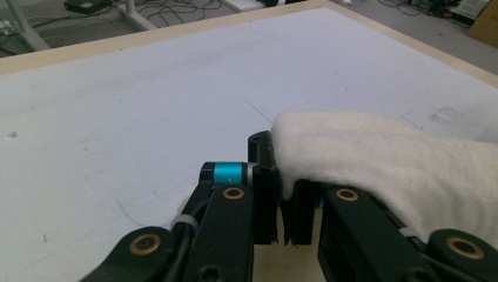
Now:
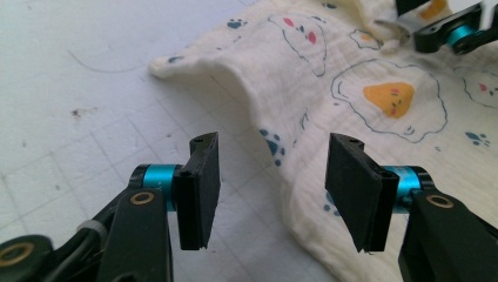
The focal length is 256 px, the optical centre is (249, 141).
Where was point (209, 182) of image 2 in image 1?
on the gripper
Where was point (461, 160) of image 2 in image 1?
out of view
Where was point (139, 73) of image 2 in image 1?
hidden
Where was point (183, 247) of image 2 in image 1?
on the gripper
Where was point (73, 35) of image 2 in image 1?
[121, 179]
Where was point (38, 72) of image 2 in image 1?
[88, 229]
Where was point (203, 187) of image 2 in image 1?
on the gripper
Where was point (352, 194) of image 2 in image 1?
on the gripper
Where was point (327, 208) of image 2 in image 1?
out of view
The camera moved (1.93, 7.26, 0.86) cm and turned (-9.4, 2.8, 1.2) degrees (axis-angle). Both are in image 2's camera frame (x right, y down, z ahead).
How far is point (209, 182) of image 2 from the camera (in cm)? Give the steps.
In image 1: it moves with the camera, so can't triangulate
Depth by eye ≈ 8.3 cm
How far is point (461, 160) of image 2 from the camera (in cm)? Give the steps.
In image 1: out of view, so can't triangulate
Depth by eye ≈ 16.3 cm
